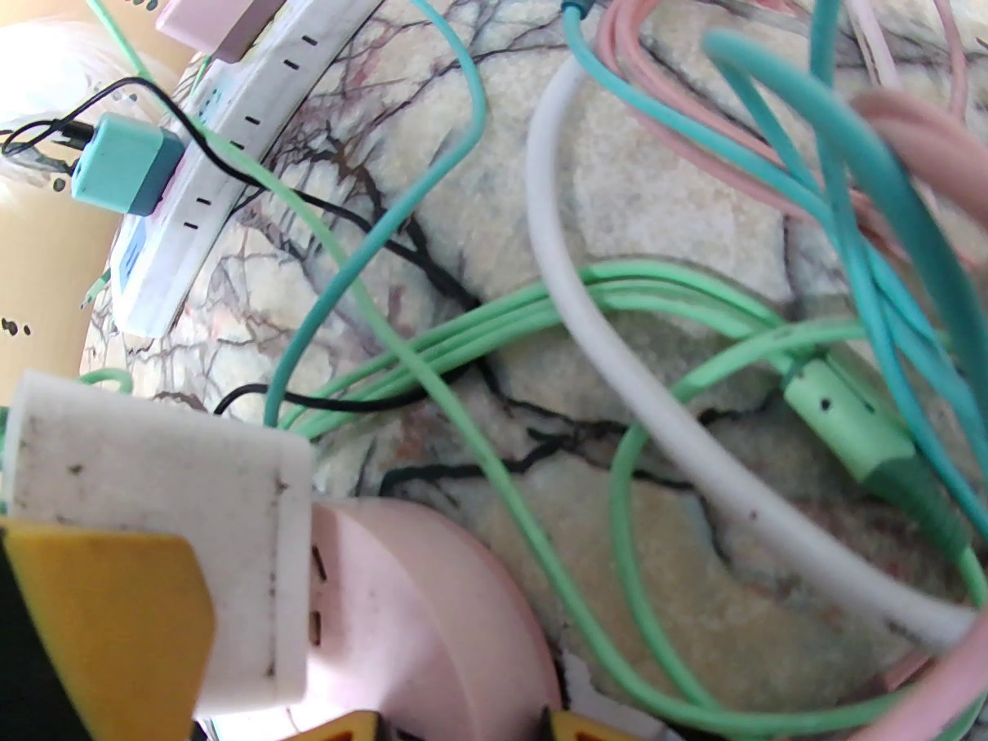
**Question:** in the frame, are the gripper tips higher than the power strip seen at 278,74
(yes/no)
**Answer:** No.

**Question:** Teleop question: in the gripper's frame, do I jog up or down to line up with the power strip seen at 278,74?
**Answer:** The gripper should go up.

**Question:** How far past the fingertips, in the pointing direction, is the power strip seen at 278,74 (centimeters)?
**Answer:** 16.6 centimeters along the approach axis.

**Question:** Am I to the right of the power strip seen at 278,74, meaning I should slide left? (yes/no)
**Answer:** yes

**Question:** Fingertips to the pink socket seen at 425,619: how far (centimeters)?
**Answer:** I estimate 1.9 centimeters.

